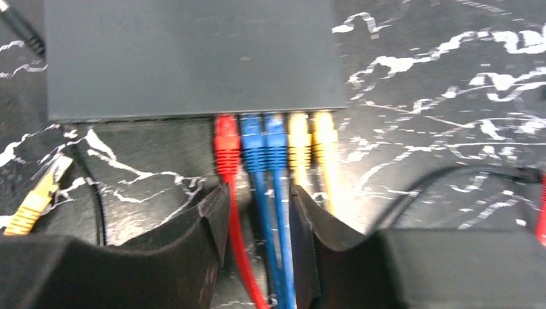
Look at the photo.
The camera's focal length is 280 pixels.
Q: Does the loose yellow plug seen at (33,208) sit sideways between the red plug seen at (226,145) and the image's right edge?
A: no
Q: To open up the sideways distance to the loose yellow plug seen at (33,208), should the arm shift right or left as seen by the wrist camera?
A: right
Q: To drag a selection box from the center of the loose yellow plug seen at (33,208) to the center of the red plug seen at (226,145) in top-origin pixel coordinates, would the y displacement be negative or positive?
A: negative
